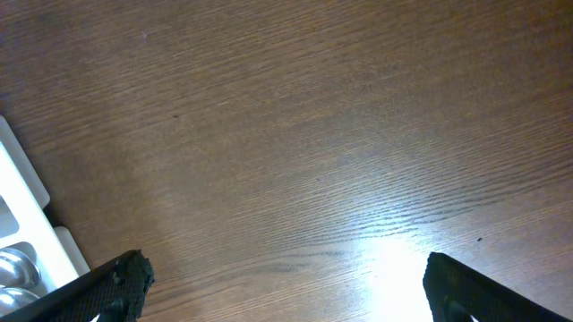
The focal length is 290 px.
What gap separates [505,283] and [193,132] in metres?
0.351

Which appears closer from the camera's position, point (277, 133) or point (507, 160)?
point (277, 133)

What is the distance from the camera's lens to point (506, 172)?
0.276m

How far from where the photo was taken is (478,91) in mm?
257

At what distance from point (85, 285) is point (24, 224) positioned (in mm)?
198

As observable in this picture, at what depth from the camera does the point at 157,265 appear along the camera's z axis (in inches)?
10.66

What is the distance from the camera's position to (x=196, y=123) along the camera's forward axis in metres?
0.246

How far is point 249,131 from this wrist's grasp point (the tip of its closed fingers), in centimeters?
16.9

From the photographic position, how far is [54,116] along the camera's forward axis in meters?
0.236

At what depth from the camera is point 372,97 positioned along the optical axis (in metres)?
0.251

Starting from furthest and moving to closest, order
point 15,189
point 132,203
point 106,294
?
point 132,203 → point 15,189 → point 106,294

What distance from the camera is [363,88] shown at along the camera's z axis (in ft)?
0.817

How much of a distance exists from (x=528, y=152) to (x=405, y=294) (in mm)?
183

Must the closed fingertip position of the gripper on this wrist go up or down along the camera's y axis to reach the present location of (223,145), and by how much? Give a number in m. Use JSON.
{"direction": "up", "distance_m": 0.047}

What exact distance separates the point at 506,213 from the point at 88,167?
39.3 cm

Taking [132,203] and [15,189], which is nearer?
[15,189]

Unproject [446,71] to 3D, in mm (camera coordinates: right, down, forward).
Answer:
(141, -77, 251)

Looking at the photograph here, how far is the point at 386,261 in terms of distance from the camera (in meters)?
0.287

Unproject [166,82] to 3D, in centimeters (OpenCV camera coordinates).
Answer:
(-9.6, -6.3, 23.7)

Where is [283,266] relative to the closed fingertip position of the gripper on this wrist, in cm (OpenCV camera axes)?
(0.0, 6.9, 18.6)

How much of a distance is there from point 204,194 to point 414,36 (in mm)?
226

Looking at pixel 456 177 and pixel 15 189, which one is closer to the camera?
pixel 15 189

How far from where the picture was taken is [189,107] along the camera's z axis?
24.2cm

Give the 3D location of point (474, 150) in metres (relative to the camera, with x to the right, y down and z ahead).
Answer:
(0.178, -0.009, 0.269)

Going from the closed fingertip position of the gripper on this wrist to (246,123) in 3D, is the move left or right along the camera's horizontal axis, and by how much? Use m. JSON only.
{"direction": "left", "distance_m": 0.032}

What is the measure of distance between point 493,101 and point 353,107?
0.427ft

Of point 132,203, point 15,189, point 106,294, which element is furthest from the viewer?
point 132,203
